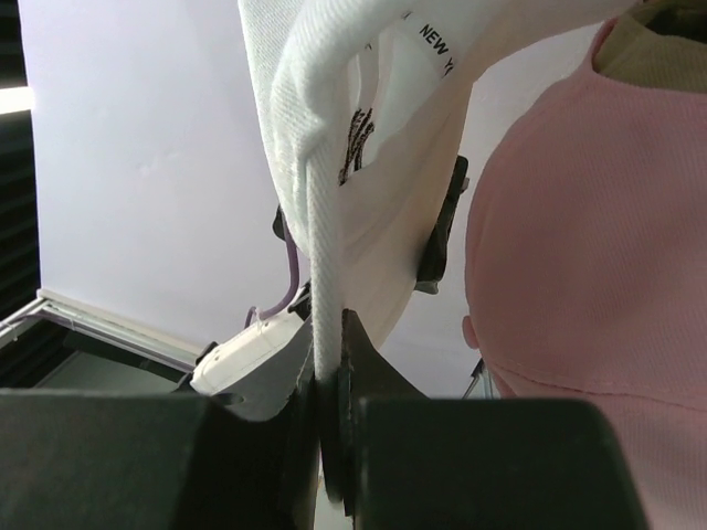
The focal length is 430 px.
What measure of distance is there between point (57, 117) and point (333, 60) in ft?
2.90

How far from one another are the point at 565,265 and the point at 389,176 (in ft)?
0.22

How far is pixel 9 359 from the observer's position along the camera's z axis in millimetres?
2687

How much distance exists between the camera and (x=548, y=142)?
13.2 centimetres

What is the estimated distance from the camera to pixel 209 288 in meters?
0.87

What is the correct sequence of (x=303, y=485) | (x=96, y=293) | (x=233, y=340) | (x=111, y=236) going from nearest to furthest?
1. (x=303, y=485)
2. (x=233, y=340)
3. (x=111, y=236)
4. (x=96, y=293)

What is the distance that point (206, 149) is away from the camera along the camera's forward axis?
728 millimetres

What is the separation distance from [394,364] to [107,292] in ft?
2.09

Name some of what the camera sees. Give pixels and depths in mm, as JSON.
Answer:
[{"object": "white brim", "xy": [322, 277], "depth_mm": 91}]

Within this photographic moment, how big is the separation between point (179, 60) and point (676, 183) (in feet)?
2.39

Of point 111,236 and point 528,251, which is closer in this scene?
point 528,251

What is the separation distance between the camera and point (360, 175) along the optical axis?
14.1cm

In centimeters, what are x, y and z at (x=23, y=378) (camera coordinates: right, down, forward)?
(-221.4, 71.5, 286.8)

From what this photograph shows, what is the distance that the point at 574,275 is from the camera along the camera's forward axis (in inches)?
4.75

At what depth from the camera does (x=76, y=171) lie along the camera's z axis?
31.52 inches

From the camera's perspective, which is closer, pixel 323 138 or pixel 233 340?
pixel 323 138

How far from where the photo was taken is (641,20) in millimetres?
150

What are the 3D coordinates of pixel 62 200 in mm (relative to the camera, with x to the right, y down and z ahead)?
(-571, -140, 839)
